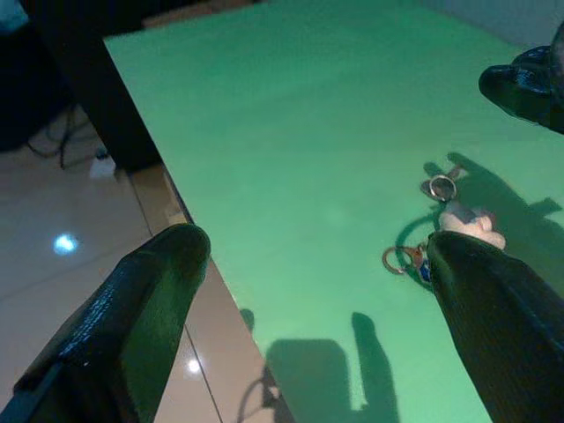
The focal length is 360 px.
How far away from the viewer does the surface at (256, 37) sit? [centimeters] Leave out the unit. 51.4
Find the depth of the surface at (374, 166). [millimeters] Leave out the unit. 325
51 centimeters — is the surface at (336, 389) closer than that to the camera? yes
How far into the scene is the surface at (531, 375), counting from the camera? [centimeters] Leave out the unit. 6.1
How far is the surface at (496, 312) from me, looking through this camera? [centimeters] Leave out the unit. 7.0
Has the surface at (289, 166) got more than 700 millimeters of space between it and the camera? no
